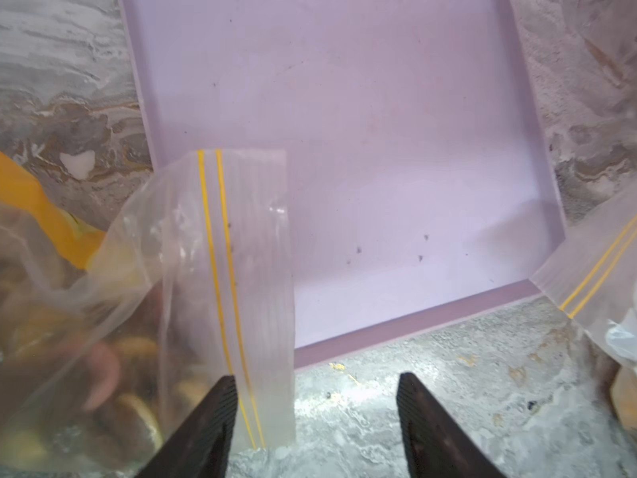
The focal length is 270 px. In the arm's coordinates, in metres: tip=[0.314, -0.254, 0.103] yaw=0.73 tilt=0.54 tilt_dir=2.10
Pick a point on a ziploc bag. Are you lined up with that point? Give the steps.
Ziploc bag: pixel (622, 276)
Spot straight below the gripper: (303, 322)
Offset right in the image ≈ 0.192 m
Offset up in the image ≈ 0.030 m
Image right, in the arm's axes = (cos(yaw), sin(yaw)) = (cos(0.73), sin(0.73)) = (0.745, 0.667)
Image up, in the arm's axes = (-sin(yaw), cos(yaw)) = (-0.667, 0.745)
Move = offset right × image right + offset up × image up = 0.192 × (0.745, 0.667) + 0.030 × (-0.667, 0.745) = (0.123, 0.150) m
New position = tip + move = (0.314, -0.254) + (0.123, 0.150) = (0.437, -0.104) m
Distance to move = √(0.123² + 0.150²) = 0.194 m
Lined up (within 0.02 m)? 0.194 ≥ 0.02, so no
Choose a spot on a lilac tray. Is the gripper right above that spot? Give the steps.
Lilac tray: pixel (386, 88)
Spot straight below the gripper: (303, 322)
Offset right in the image ≈ 0.061 m
Offset up in the image ≈ 0.157 m
Image right, in the arm's axes = (cos(yaw), sin(yaw)) = (cos(0.73), sin(0.73)) = (0.745, 0.667)
Image up, in the arm's axes = (-sin(yaw), cos(yaw)) = (-0.667, 0.745)
Move = offset right × image right + offset up × image up = 0.061 × (0.745, 0.667) + 0.157 × (-0.667, 0.745) = (-0.059, 0.158) m
New position = tip + move = (0.314, -0.254) + (-0.059, 0.158) = (0.255, -0.096) m
Distance to move = √((-0.059)² + 0.158²) = 0.169 m
Lined up (within 0.02 m)? 0.169 ≥ 0.02, so no
